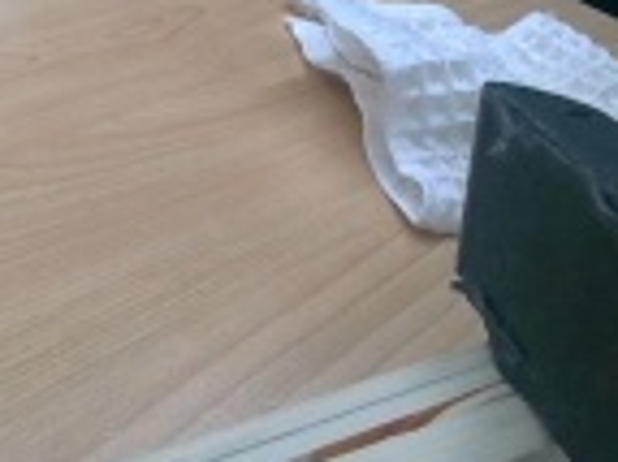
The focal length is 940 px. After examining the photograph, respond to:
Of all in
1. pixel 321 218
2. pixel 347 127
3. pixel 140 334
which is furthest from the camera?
pixel 347 127

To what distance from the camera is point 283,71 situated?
400 millimetres

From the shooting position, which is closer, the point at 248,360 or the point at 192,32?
the point at 248,360

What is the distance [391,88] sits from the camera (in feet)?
1.133

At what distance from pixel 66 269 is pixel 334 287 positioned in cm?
8.4

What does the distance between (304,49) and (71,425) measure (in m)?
0.228

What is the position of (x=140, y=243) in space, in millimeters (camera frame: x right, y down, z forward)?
(-53, 4, 290)

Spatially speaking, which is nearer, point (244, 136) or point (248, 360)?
point (248, 360)

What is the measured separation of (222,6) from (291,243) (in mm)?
169

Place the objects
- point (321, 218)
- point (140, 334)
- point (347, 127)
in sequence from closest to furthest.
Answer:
point (140, 334)
point (321, 218)
point (347, 127)

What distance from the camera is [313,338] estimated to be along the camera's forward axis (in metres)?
0.280

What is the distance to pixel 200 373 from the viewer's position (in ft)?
0.840

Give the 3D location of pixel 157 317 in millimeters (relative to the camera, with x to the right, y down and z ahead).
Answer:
(-44, 25, 267)

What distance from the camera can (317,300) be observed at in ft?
0.964

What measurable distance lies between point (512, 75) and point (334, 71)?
0.070m

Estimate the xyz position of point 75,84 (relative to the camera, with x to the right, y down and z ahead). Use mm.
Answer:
(-90, -56, 349)

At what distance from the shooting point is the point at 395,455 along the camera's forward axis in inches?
3.61

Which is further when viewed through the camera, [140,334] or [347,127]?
[347,127]

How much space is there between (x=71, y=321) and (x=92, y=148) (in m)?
0.085

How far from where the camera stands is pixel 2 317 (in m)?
0.250

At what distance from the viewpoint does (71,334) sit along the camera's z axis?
0.829 ft

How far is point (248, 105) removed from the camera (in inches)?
14.64

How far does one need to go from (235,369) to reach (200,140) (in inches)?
4.32
